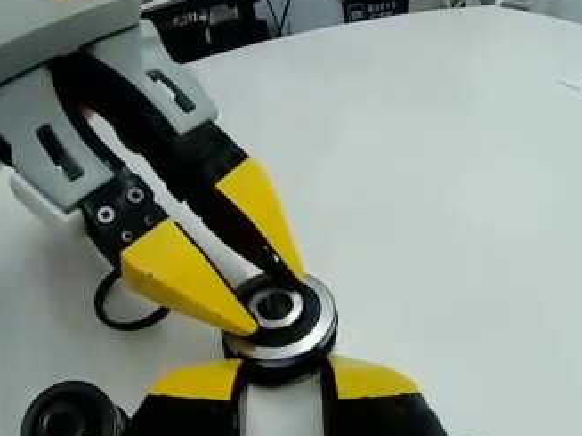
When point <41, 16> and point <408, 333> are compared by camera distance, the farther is point <408, 333>.
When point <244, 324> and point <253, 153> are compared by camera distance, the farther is point <253, 153>.
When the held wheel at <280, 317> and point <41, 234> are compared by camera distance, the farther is point <41, 234>.
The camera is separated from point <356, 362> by 10.4 centimeters.
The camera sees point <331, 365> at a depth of 10.3 centimeters.
